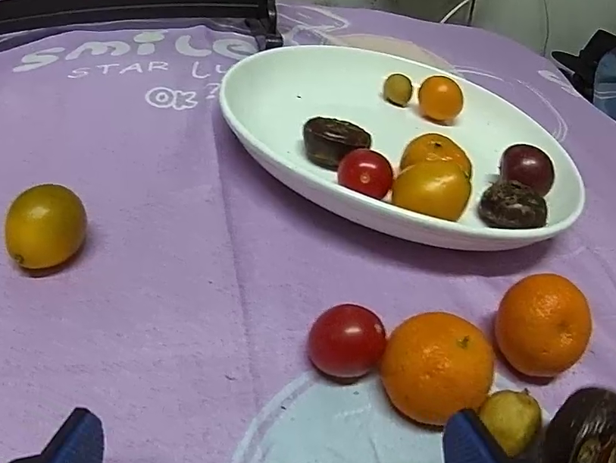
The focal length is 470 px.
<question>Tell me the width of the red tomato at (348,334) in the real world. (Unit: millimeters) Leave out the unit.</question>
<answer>27</answer>
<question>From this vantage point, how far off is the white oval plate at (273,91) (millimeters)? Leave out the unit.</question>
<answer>326</answer>
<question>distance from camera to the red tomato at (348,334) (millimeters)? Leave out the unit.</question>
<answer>164</answer>
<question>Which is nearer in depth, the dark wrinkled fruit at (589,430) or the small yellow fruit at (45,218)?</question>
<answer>dark wrinkled fruit</answer>
